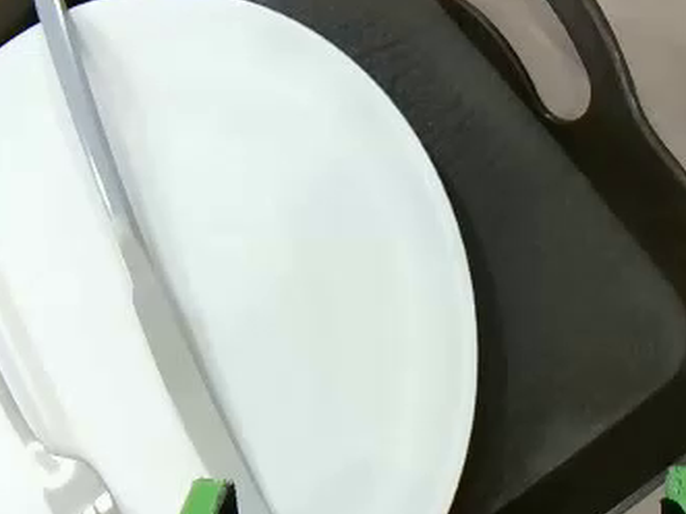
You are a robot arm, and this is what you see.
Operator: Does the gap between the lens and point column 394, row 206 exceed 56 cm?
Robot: No
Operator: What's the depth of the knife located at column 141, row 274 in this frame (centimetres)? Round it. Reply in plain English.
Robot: Seen from the camera, the knife located at column 141, row 274 lies at a depth of 25 cm.
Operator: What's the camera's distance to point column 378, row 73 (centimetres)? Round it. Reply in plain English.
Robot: The camera is separated from point column 378, row 73 by 26 cm.
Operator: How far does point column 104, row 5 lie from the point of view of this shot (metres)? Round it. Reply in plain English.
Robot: The camera sees point column 104, row 5 at a depth of 0.26 m.
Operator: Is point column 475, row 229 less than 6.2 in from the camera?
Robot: No
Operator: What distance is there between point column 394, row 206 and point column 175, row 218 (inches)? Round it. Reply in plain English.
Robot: In the real scene, point column 394, row 206 and point column 175, row 218 are separated by 3 in, point to point.
